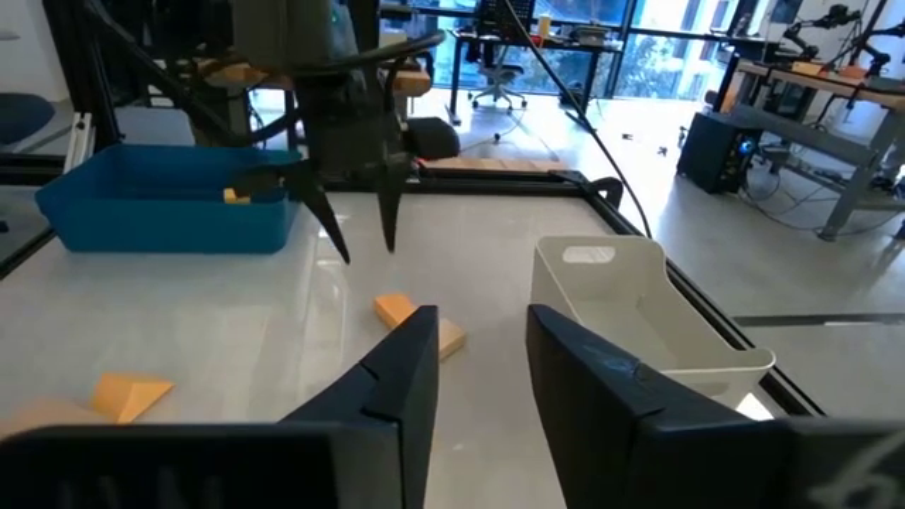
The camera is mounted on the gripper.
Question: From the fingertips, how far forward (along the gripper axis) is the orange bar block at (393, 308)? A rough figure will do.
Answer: 30 centimeters more.

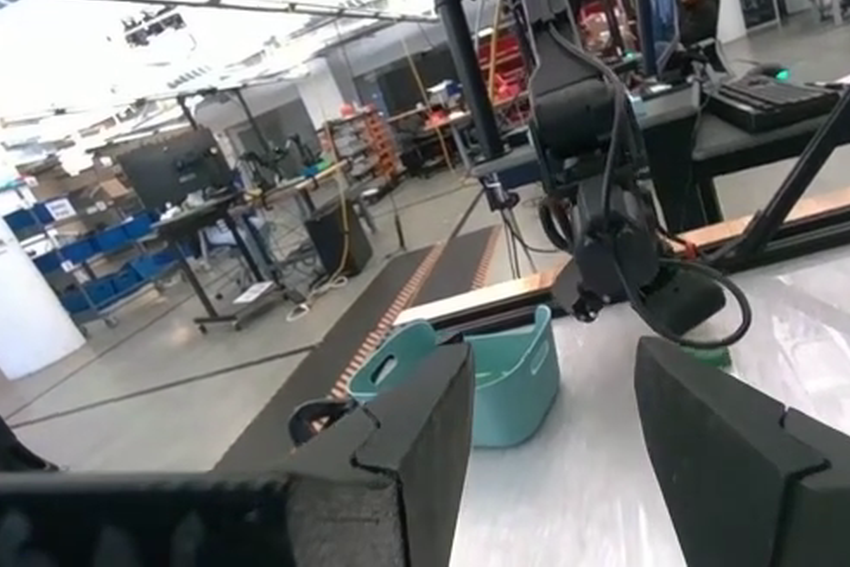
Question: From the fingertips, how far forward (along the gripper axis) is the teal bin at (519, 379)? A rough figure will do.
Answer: 34 centimeters more.

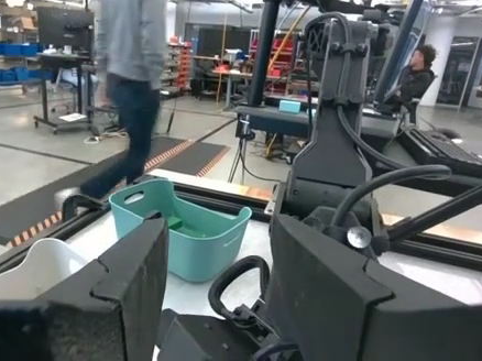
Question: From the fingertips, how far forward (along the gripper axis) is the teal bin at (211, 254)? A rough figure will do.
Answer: 32 centimeters more.

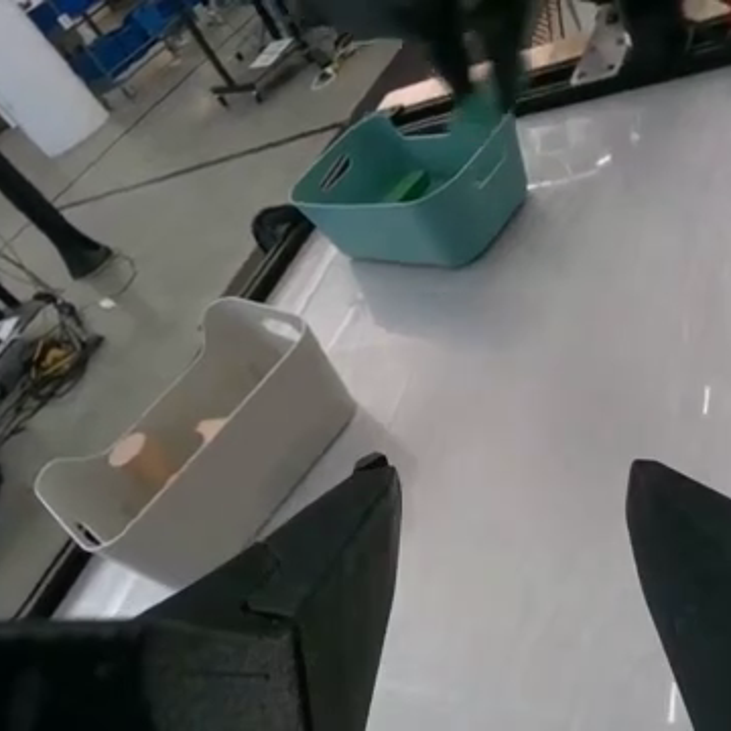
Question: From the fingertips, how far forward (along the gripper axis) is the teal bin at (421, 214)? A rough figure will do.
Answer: 43 centimeters more.

